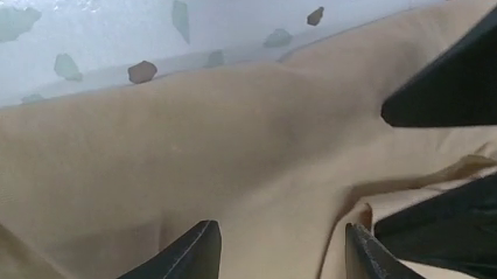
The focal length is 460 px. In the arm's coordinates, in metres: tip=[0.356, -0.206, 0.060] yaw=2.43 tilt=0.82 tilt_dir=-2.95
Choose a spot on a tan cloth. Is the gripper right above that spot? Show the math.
Tan cloth: at (54, 195)
Going straight down, the gripper lands at: (233, 200)
Gap right in the picture ~ -0.061 m
Gap up in the picture ~ 0.014 m
Picture right, in the arm's axes = (cos(yaw), sin(yaw)) = (cos(2.43), sin(2.43)) = (-0.757, 0.653)
Picture up, in the arm's axes = (-sin(yaw), cos(yaw)) = (-0.653, -0.757)
Move = gap right * picture right + gap up * picture up = -0.061 * (-0.757, 0.653) + 0.014 * (-0.653, -0.757) = (0.037, -0.050) m
New position = tip + move = (0.356, -0.206) + (0.037, -0.050) = (0.393, -0.256) m
Distance to move = sqrt(0.037**2 + (-0.050)**2) = 0.062 m
Lined up (within 0.02 m)? 0.062 >= 0.02, so no
